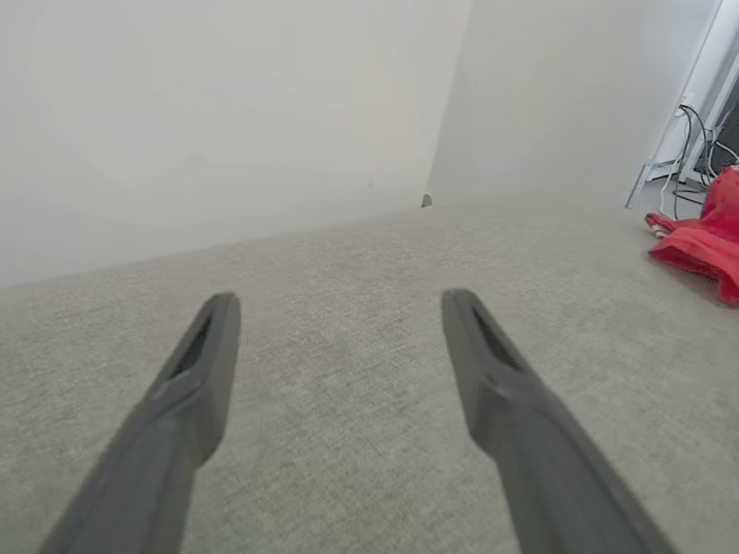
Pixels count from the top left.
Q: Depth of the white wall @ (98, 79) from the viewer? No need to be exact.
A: 14 inches
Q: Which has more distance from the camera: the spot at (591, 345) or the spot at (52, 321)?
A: the spot at (591, 345)
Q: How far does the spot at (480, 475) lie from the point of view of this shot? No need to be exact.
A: 7 inches
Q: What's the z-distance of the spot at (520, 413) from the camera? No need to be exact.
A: 3 inches
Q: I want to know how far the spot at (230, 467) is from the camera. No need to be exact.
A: 7 inches
